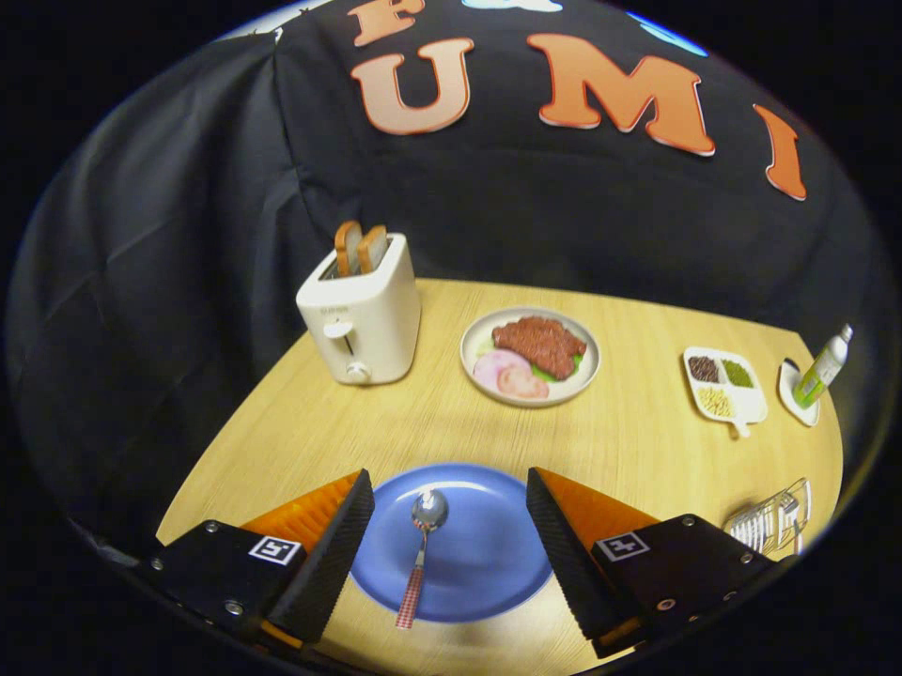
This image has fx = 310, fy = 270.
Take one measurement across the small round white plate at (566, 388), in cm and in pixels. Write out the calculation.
True span ≈ 20.7 cm
Opposite edges: (460, 356), (599, 356)
Span in pixels = 599 - 460 = 139 px
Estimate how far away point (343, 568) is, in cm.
7.9
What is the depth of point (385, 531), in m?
0.252
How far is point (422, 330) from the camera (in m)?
0.521
